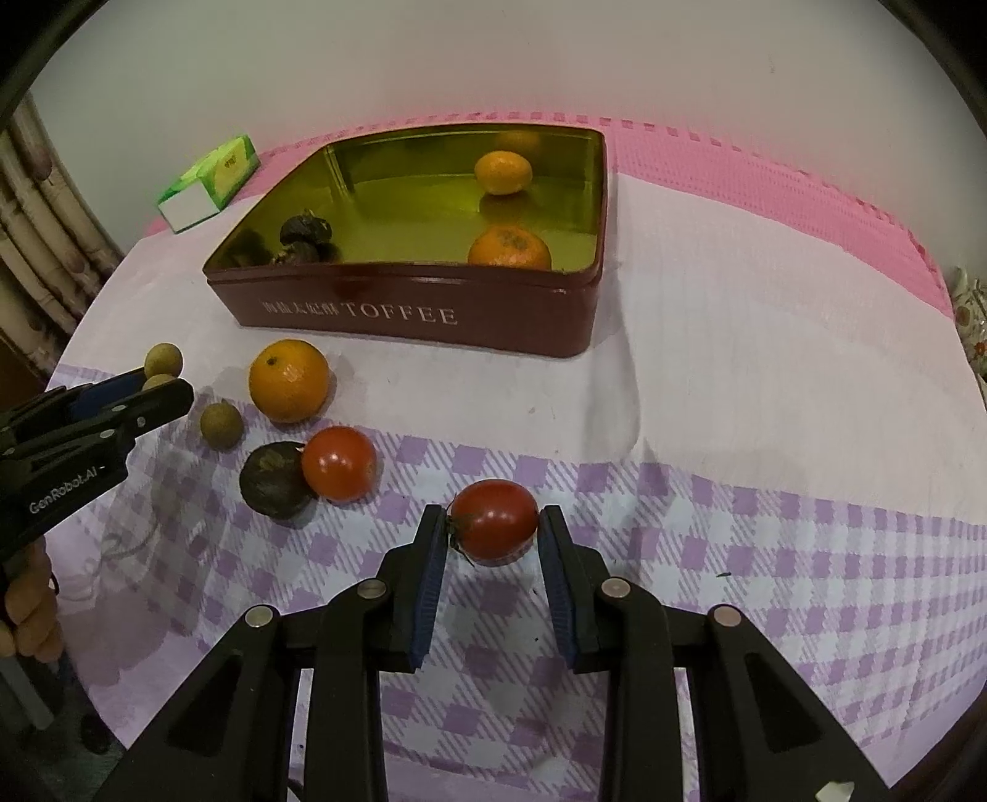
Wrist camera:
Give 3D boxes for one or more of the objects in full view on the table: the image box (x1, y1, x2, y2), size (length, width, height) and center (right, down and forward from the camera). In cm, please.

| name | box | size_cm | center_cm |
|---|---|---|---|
| dark green round fruit | [239, 441, 315, 520] | [3.4, 2.9, 2.5] | [-9.1, 3.7, 14.3] |

